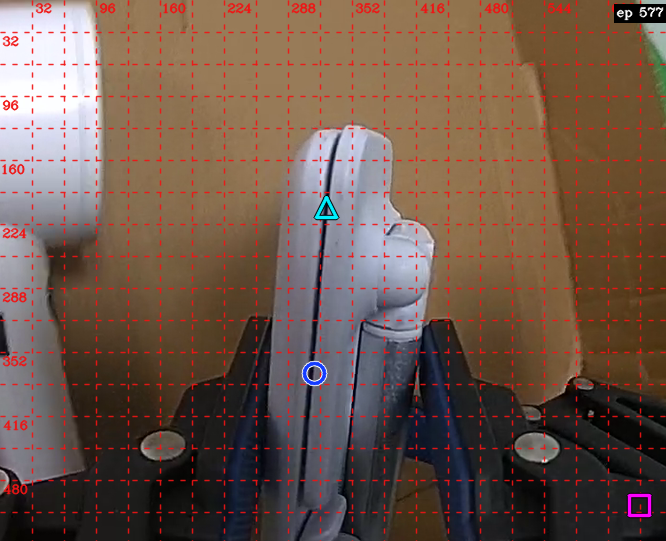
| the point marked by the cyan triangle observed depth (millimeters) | 95 |
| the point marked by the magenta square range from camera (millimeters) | 73 |
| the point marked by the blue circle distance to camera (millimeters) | 98 |
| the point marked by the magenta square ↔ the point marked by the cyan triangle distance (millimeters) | 68 |
